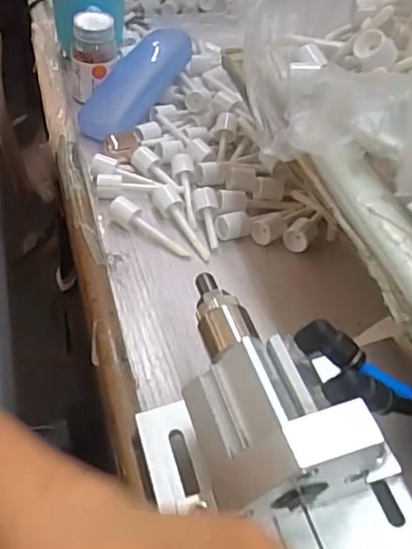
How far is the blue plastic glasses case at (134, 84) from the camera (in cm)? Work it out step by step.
Edge pixels: (181, 29), (90, 139)
Actual size ≈ 14.2 cm
Size in pixels = √((181 − 90)² + (139 − 29)²) = 143 px
Focal length ≈ 560 px
Distance = focal length × actual size / size in pixels = 560 × 14.2 / 143 = 55.6 cm
